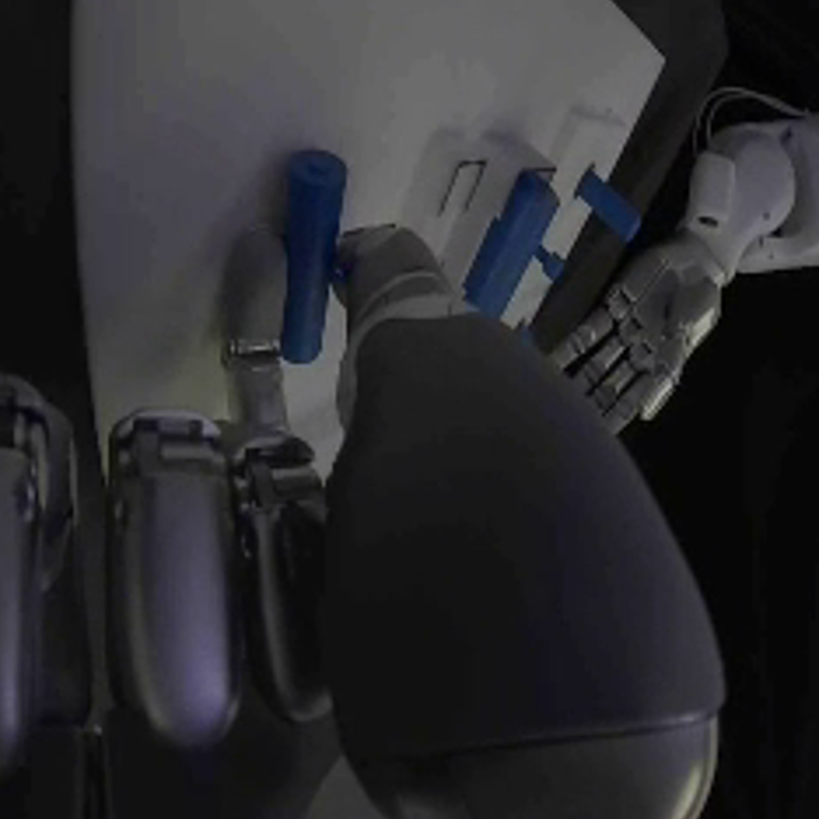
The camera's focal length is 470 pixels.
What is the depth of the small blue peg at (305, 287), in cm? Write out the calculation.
Physical span ≈ 5.8 cm
Edge pixels: (300, 363), (316, 153)
Apparent span = √((316 − 300)² + (363 − 153)²) = 211 px
Depth = focal length × physical span ÷ apparent span = 470 × 5.8 ÷ 211 = 12.9 cm
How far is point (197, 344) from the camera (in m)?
0.132
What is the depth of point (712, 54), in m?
0.407
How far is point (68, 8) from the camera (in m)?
0.063
